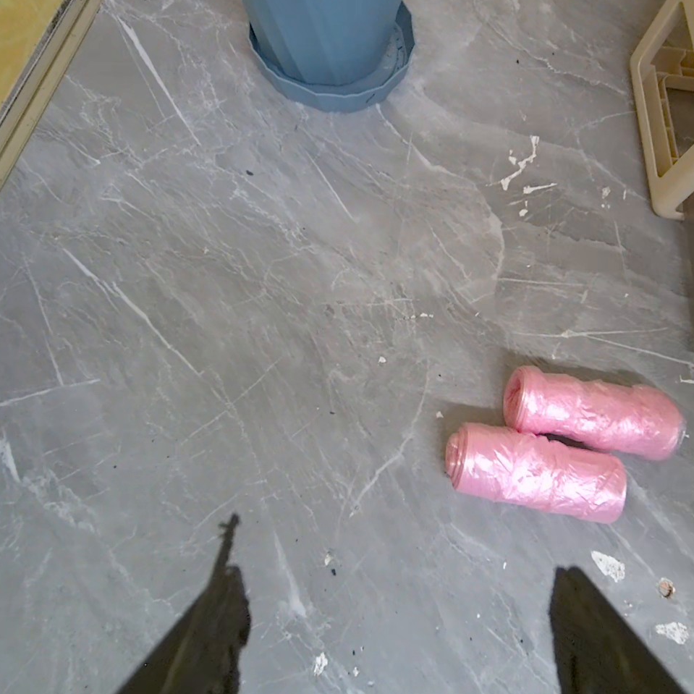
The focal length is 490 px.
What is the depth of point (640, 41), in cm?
45.5
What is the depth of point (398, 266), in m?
0.345
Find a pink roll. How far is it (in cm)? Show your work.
Location: (512, 467)
Endpoints: (446, 453), (625, 491)
Apparent size = sqrt((625 - 446)^2 + (491 - 453)^2) = 183 px
Actual size ≈ 10.3 cm
Depth = focal length * actual size / apparent size = 490 * 10.3 / 183 = 27.6 cm
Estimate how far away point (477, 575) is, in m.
0.283
